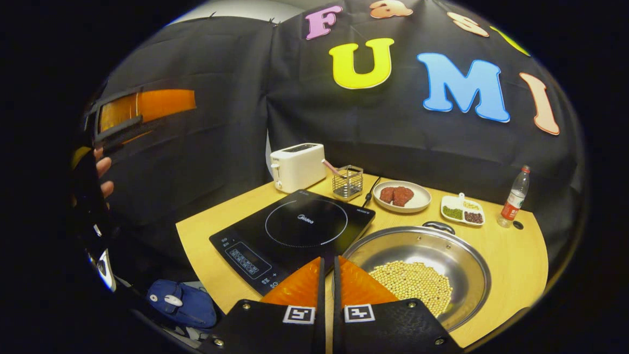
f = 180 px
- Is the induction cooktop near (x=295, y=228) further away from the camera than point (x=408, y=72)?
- No
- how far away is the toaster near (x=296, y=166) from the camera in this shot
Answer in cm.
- About 62.8 cm
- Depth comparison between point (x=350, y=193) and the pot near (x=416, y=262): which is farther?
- Point (x=350, y=193)
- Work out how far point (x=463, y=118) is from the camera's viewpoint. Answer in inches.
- About 16.6 in
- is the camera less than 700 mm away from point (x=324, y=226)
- Yes
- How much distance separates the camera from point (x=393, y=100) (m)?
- About 0.594 m
